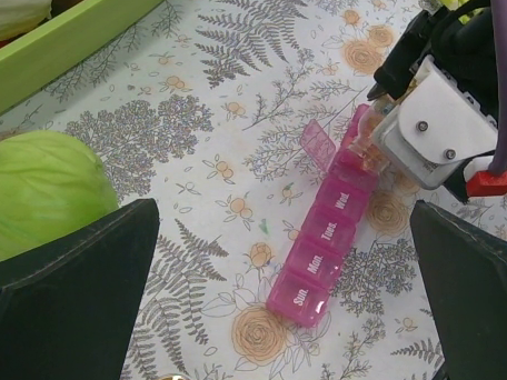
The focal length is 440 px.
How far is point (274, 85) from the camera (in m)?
0.41
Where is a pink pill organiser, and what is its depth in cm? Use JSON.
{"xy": [299, 296], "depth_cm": 30.6}
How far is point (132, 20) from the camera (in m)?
0.40
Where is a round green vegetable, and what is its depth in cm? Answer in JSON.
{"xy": [39, 187], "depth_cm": 23.5}
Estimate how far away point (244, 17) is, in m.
0.45
